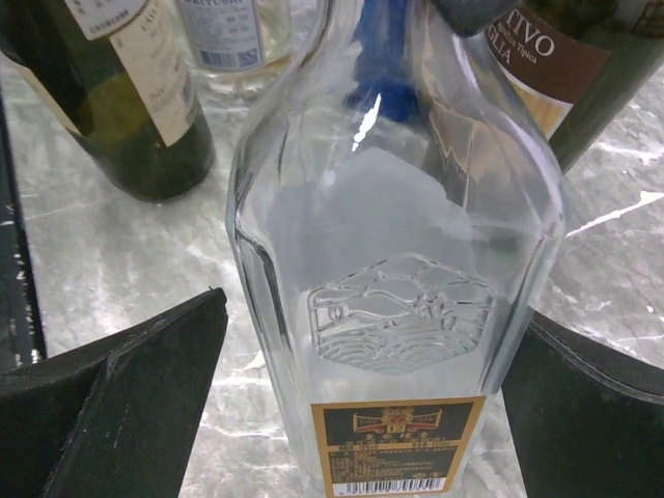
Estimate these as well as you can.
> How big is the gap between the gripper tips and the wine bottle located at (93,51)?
6.2 inches
